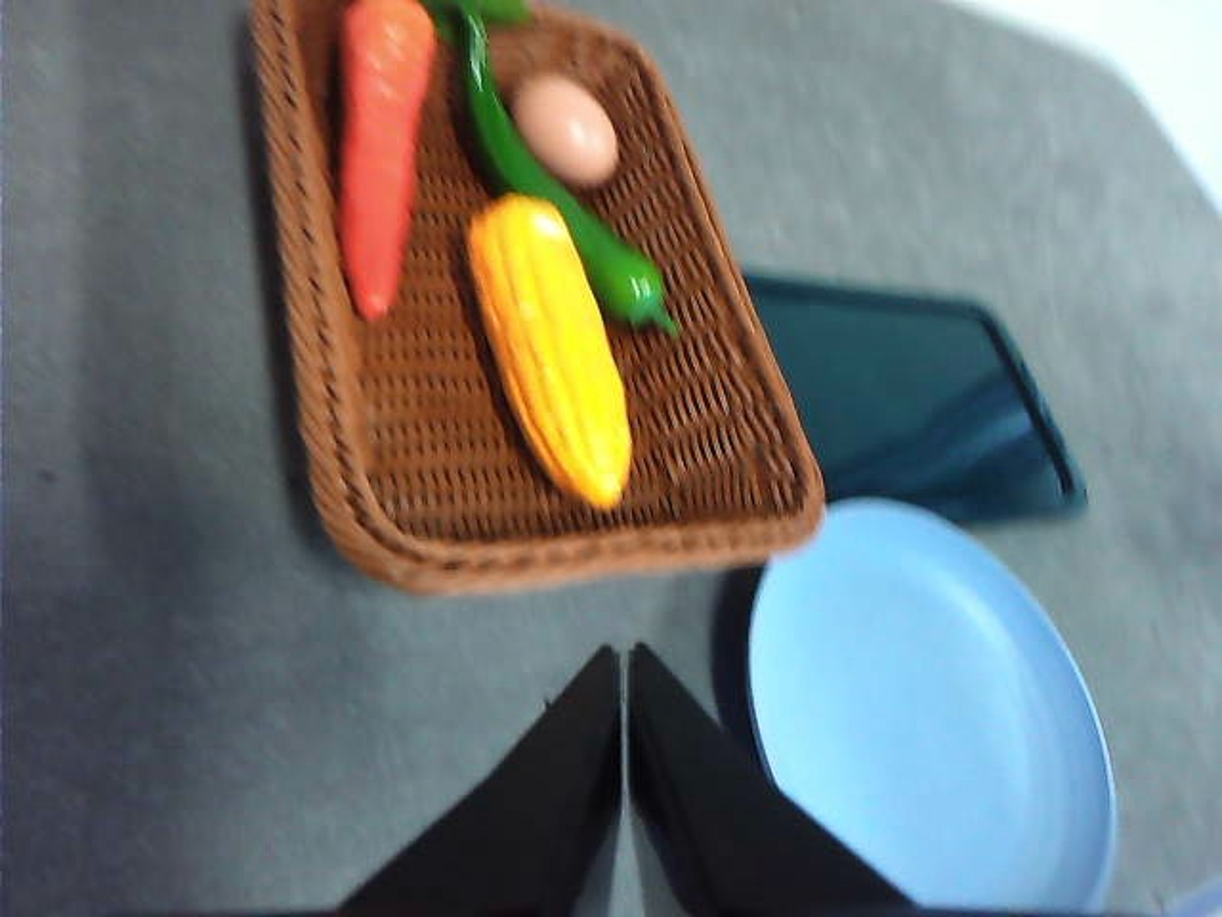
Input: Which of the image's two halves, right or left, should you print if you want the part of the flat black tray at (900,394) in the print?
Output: Right.
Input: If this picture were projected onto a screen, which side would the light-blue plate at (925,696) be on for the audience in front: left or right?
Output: Right.
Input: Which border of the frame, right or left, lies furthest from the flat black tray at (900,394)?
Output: Left.
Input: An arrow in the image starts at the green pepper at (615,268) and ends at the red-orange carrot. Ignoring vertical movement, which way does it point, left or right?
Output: Left.
